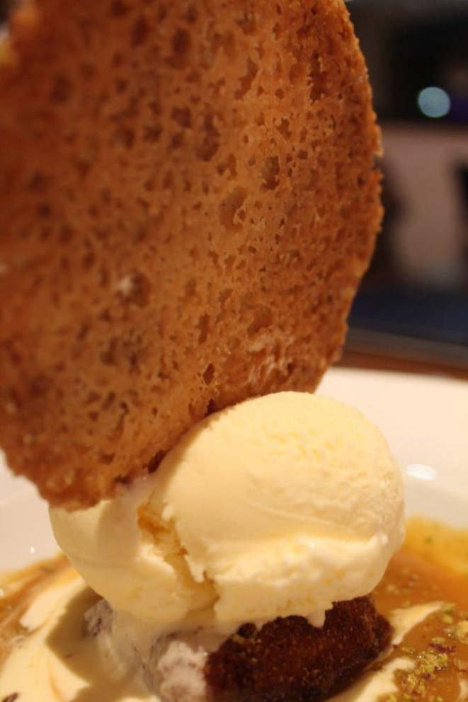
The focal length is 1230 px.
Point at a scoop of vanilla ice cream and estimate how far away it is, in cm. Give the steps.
Pixel: (248, 519)
Opposite edges: (78, 570), (398, 471)
Size in the image = sqrt((398 - 78)^2 + (570 - 471)^2) = 335 px
Real size: about 5.6 cm
Distance from the camera = focal length * real size / size in the image = 1230 * 5.6 / 335 = 20.6 cm
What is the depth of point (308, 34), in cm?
21.9
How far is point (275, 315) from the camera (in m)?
0.231
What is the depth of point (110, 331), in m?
0.189
